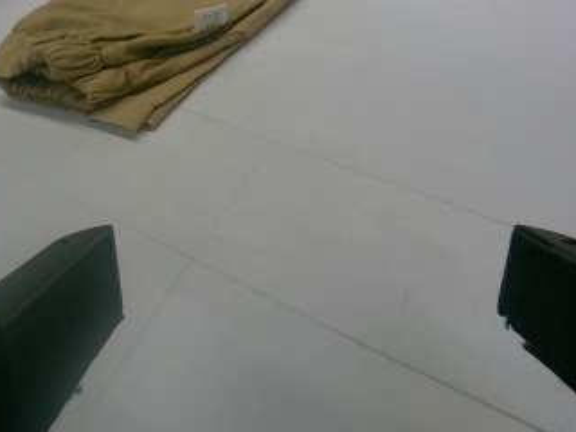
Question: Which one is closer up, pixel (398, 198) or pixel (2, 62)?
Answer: Pixel (398, 198)

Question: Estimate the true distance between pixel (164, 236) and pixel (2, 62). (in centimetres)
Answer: 18.0 centimeters

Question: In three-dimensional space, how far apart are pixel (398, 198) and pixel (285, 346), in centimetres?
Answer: 10.3 centimeters

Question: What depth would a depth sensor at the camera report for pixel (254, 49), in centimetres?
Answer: 29.8 centimeters

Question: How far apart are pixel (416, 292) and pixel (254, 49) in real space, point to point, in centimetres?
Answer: 21.4 centimeters

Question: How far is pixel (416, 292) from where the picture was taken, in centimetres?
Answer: 19.5 centimeters

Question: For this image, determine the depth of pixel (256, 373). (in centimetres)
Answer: 17.9 centimeters

